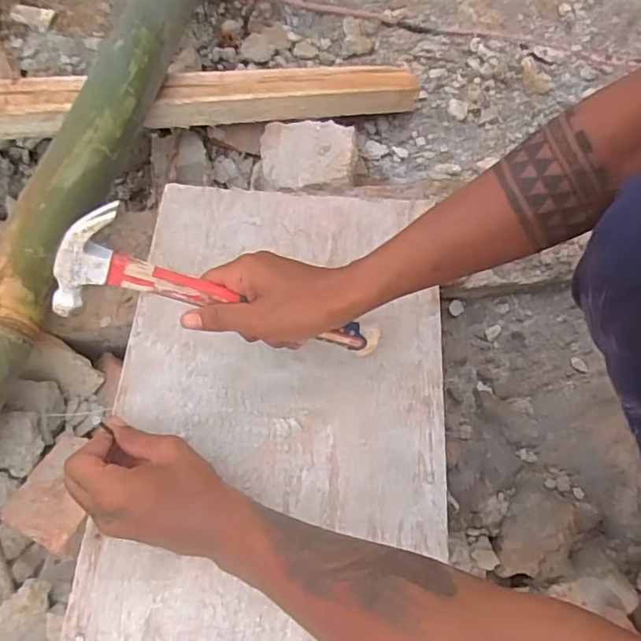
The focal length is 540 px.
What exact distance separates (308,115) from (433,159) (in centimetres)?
18.3

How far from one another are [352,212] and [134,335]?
0.256 metres

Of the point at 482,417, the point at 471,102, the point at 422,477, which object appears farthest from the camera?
the point at 471,102

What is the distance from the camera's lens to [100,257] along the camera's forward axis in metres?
0.408

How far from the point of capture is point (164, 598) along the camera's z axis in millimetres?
421

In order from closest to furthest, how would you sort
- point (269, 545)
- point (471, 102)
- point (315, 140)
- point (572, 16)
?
point (269, 545) < point (315, 140) < point (471, 102) < point (572, 16)

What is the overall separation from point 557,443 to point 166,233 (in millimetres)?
481

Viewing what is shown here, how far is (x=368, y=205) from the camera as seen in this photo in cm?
58.5

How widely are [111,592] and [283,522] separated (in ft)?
0.541

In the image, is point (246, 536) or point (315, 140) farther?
point (315, 140)

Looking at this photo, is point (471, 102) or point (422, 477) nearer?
point (422, 477)

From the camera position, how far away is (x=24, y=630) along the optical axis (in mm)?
466

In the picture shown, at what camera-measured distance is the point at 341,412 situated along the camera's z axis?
0.486 metres

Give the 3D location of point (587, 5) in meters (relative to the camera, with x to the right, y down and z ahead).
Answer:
(0.453, -0.536, 0.924)

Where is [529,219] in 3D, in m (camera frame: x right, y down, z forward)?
(0.140, -0.068, 0.365)

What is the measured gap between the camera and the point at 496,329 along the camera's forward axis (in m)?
0.657

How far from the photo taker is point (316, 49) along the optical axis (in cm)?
84.1

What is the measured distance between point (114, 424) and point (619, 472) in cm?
53.2

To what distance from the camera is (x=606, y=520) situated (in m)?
0.591

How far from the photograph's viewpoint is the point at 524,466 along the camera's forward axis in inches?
23.40

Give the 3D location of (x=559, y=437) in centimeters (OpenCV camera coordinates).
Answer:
(26.8, 13.1, 61.1)

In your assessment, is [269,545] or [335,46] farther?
[335,46]

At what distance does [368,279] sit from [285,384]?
0.469 feet
